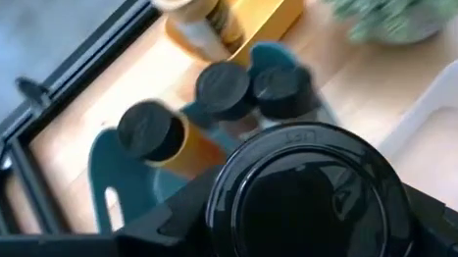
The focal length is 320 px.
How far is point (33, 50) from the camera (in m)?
1.878
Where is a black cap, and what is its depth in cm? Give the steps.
Location: (150, 129)
Edges: (125, 113), (176, 153)
Size in pixels = sqrt((176 - 125)^2 + (153 - 113)^2) = 65 px
Actual size: about 4.9 cm
Distance from the camera = focal length * actual size / size in pixels = 320 * 4.9 / 65 = 24.1 cm
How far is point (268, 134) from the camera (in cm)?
7.0
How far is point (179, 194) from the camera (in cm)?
8.1
